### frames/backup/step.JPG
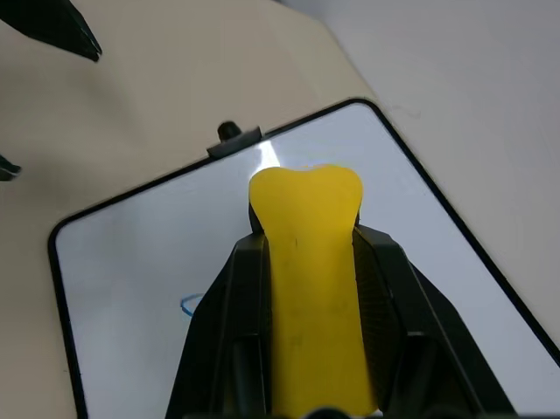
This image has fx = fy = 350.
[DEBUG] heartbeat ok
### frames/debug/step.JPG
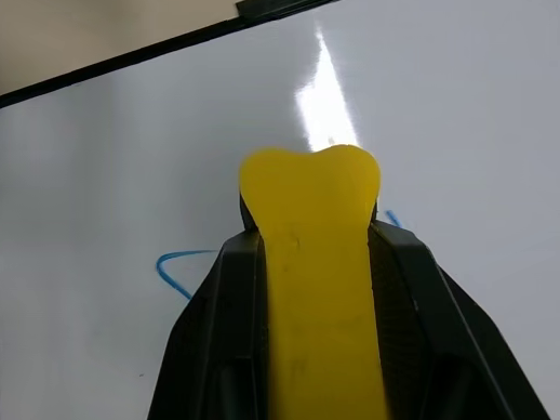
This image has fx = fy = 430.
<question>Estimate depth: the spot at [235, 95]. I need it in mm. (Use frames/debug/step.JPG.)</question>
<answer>133 millimeters</answer>
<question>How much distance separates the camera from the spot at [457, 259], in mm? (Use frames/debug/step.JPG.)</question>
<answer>117 millimeters</answer>
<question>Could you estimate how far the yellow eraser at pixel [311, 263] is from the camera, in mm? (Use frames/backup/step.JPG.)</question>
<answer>89 millimeters</answer>
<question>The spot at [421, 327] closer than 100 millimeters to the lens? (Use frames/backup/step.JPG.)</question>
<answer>yes</answer>
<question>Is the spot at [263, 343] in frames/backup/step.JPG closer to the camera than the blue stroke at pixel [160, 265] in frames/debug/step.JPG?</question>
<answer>yes</answer>
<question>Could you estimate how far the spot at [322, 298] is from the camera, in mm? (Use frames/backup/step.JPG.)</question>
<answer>85 millimeters</answer>
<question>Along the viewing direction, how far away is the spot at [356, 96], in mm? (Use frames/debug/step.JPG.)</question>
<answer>130 millimeters</answer>
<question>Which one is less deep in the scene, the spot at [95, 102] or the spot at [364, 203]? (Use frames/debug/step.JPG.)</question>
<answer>the spot at [364, 203]</answer>
